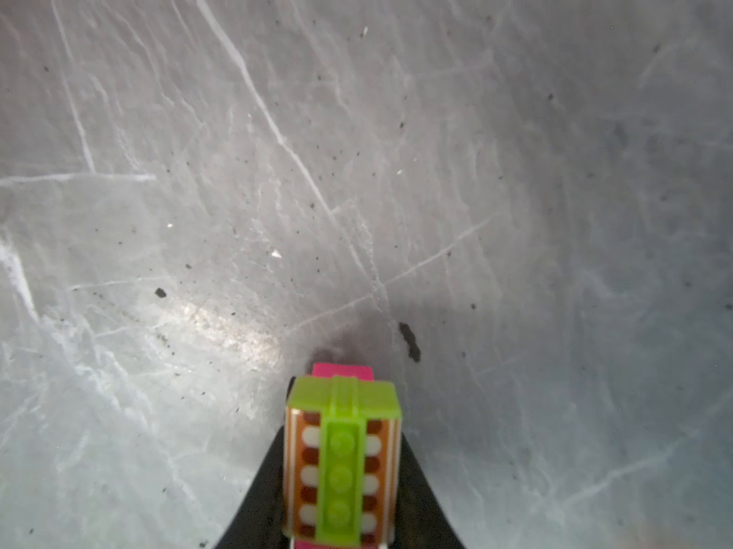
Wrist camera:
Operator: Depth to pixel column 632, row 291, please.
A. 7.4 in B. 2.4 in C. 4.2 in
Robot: C.
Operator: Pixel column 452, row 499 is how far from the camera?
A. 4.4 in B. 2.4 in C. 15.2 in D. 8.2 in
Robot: A.
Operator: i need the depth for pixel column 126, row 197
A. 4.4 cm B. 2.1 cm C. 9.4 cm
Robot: C.
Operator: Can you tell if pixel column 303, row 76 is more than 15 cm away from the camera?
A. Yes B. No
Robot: B.
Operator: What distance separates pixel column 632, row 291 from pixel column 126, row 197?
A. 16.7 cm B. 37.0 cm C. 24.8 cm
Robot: A.
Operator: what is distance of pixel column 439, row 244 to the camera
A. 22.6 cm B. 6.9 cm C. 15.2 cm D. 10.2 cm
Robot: D.
